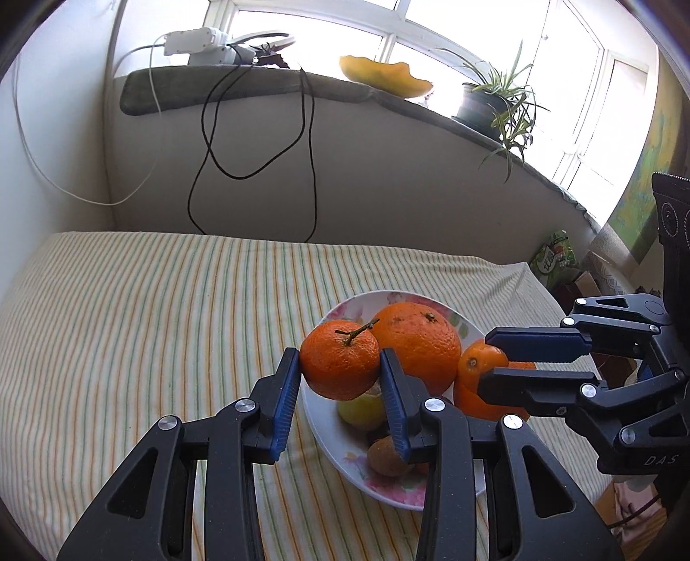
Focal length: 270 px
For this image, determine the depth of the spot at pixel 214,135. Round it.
approximately 33 centimeters
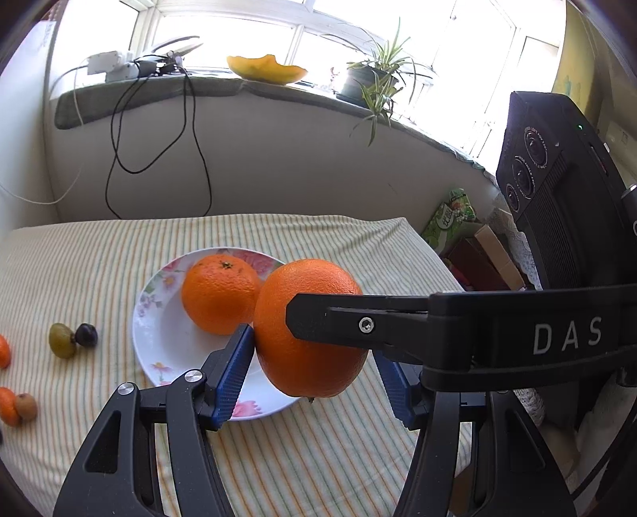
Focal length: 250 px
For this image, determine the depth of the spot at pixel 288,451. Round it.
approximately 15 centimeters
